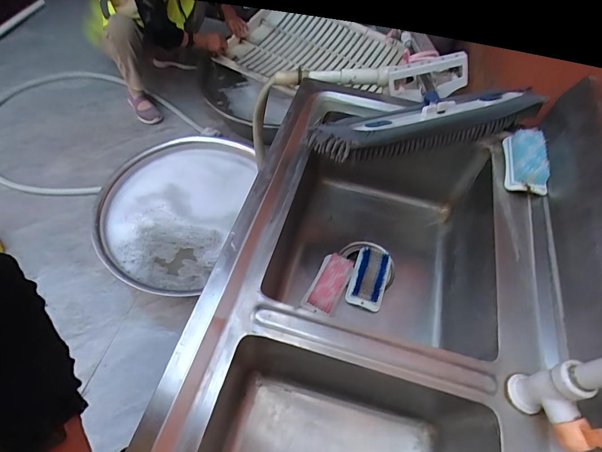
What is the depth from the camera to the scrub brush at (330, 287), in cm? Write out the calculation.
Edge pixels: (344, 257), (313, 311)
Actual size across the line of sight ≈ 11.4 cm
Size in pixels = √((344 − 313)² + (311 − 257)²) = 62 px
Focal length ≈ 360 px
Distance = focal length × actual size / size in pixels = 360 × 11.4 / 62 = 66.2 cm
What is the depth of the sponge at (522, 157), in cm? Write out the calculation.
Edge pixels: (534, 127), (534, 194)
Actual size across the line of sight ≈ 10.7 cm
Size in pixels = 194 − 127 = 67 px
Distance = focal length × actual size / size in pixels = 360 × 10.7 / 67 = 57.5 cm
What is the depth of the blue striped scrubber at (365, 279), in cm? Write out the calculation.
Edge pixels: (377, 248), (359, 307)
Actual size across the line of sight ≈ 11.5 cm
Size in pixels = √((377 − 359)² + (307 − 248)²) = 62 px
Distance = focal length × actual size / size in pixels = 360 × 11.5 / 62 = 66.8 cm
